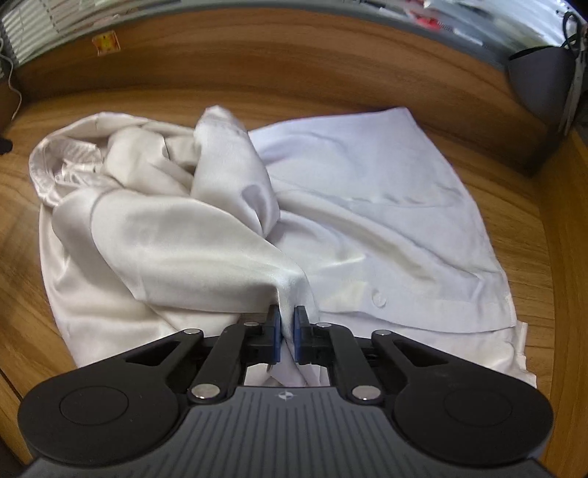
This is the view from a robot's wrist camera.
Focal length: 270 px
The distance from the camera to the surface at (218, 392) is 5.4 centimeters.
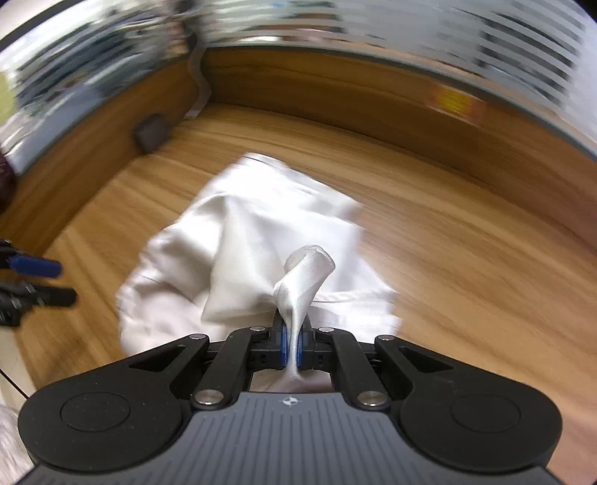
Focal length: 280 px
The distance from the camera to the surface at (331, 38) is 30.8 centimeters.
